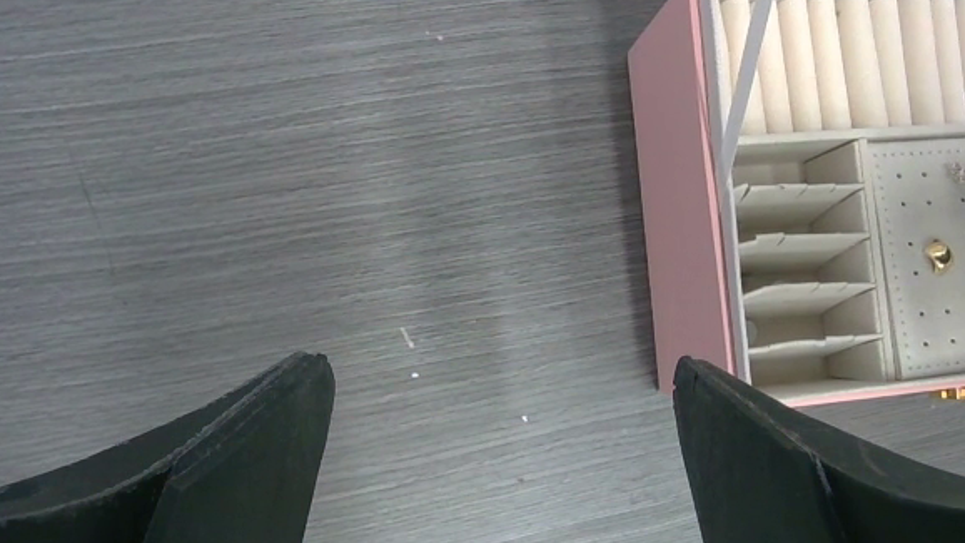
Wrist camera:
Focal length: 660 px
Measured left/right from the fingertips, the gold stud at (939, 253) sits 17 centimeters to the right.
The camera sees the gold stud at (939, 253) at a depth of 26 centimeters.
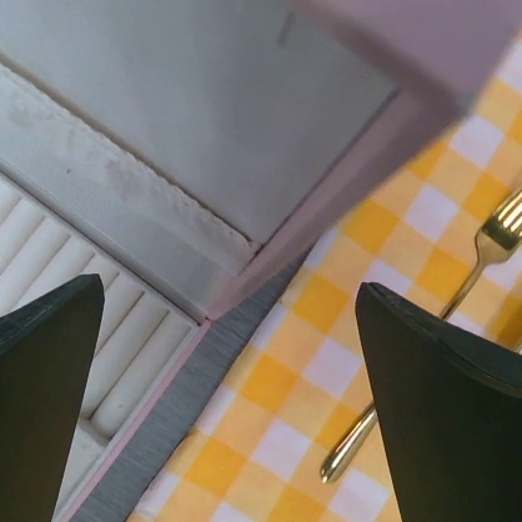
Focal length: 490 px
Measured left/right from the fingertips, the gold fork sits 16 centimeters to the right.
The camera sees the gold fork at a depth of 28 centimeters.
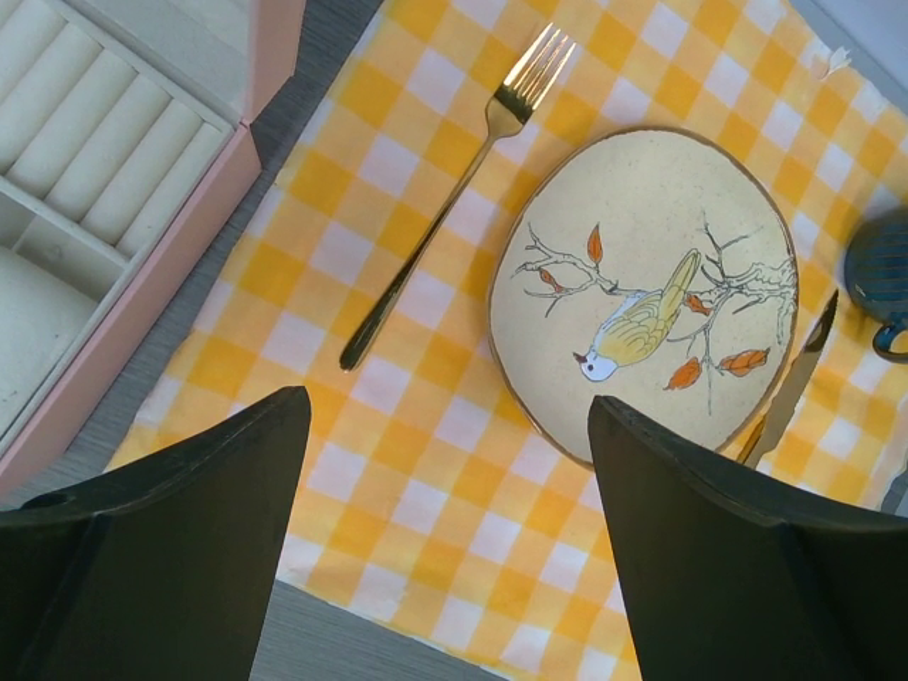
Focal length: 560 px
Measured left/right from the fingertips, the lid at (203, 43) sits 9 centimeters to the left.
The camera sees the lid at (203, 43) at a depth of 19 centimeters.
